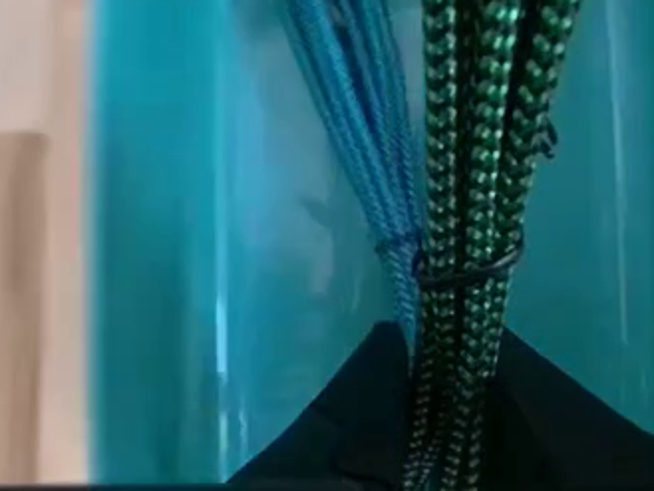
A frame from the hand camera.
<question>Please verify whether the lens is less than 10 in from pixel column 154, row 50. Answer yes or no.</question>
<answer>yes</answer>
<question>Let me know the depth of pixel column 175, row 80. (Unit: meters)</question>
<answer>around 0.158 m</answer>
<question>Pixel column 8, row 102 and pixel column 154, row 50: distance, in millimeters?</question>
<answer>around 67 mm</answer>
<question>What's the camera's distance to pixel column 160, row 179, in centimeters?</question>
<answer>around 15.5 cm</answer>
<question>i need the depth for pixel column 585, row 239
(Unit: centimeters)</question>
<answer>around 16.6 cm</answer>
